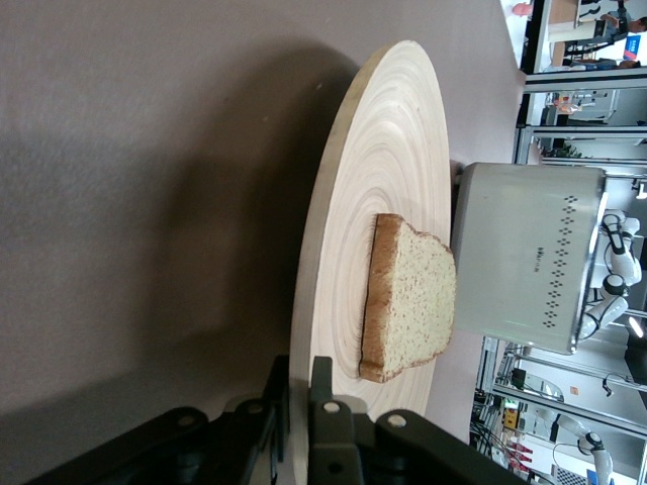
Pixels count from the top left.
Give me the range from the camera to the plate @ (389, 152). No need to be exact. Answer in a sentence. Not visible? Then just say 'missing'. The depth is 10 in.
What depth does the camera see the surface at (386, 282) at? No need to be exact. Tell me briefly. Roughly 10 in.
